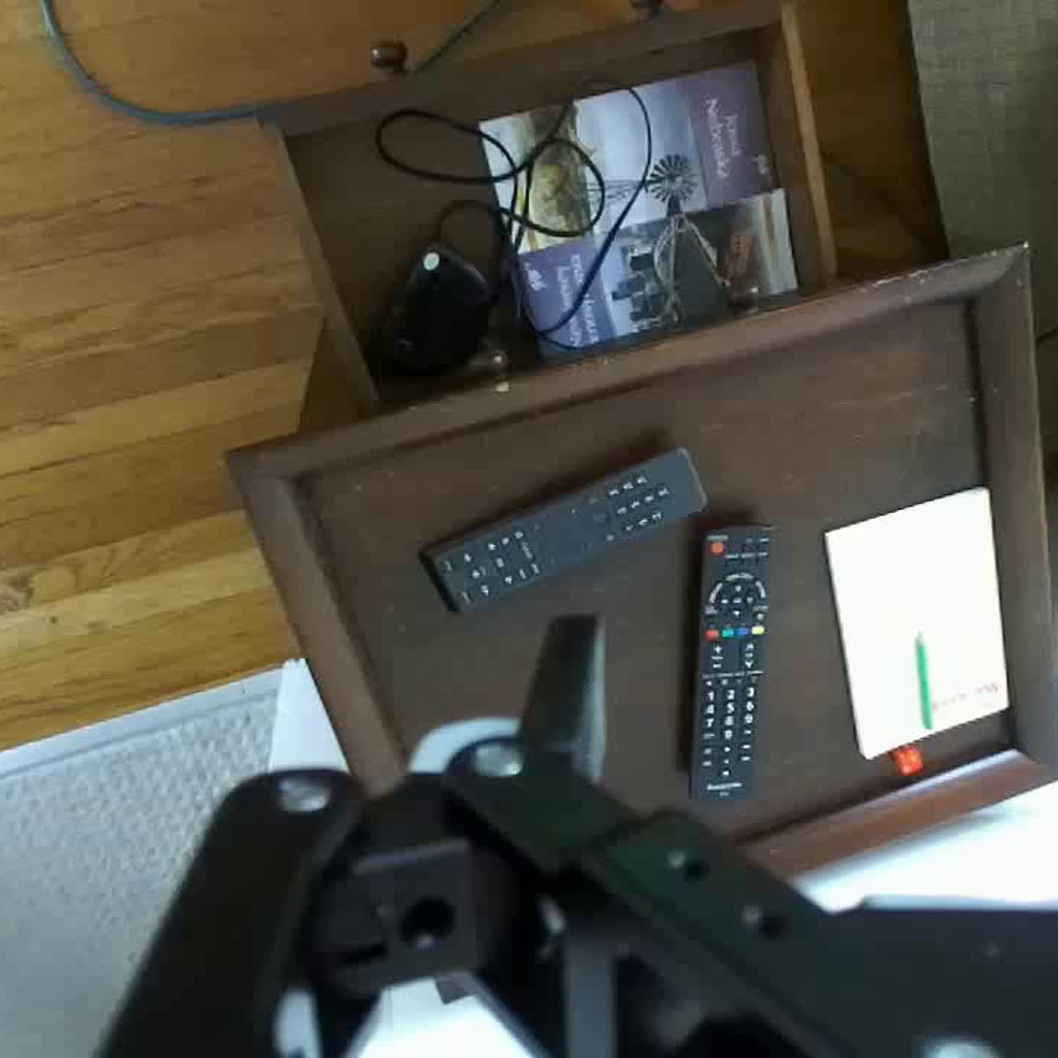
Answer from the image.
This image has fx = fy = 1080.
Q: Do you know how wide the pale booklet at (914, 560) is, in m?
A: 0.124 m
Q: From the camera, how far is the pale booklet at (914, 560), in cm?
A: 77.4 cm
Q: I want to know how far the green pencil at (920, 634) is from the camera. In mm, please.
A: 795 mm
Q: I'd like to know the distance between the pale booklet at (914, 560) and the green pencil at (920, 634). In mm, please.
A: 59 mm
